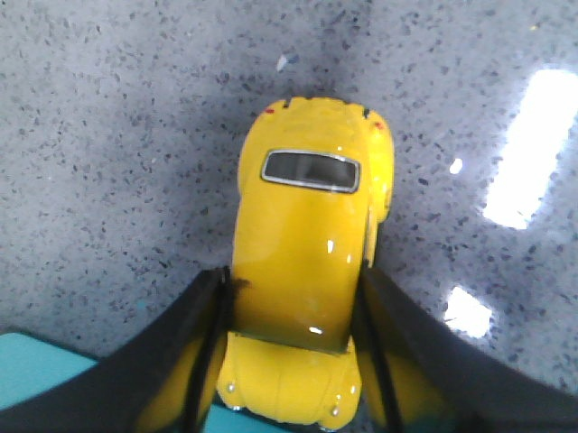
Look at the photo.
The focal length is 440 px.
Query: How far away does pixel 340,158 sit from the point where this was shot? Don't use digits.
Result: Twelve centimetres
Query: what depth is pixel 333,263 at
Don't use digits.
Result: Eleven centimetres
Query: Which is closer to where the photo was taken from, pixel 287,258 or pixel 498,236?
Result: Pixel 287,258
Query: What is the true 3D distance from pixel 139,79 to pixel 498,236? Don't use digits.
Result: Fourteen centimetres
